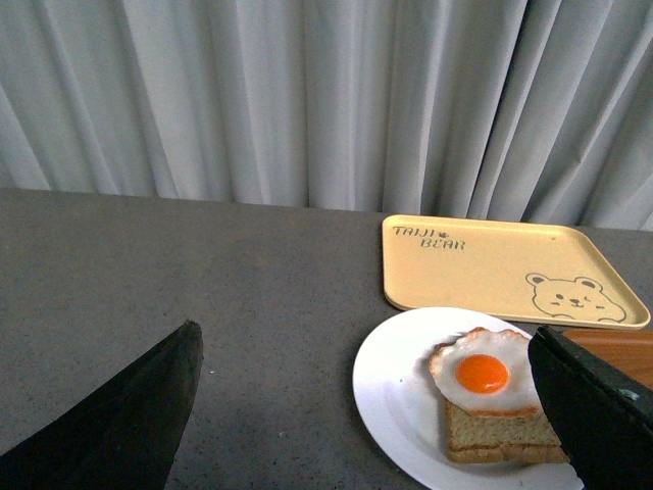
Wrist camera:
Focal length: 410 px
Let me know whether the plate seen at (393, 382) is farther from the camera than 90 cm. No.
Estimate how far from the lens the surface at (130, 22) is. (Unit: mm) 543 mm.
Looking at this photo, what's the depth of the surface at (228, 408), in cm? 36.6 cm.
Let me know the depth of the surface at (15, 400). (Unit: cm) 37.2 cm.
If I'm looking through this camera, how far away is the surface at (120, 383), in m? 0.075 m.
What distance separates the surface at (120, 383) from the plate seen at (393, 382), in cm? 33.6 cm.
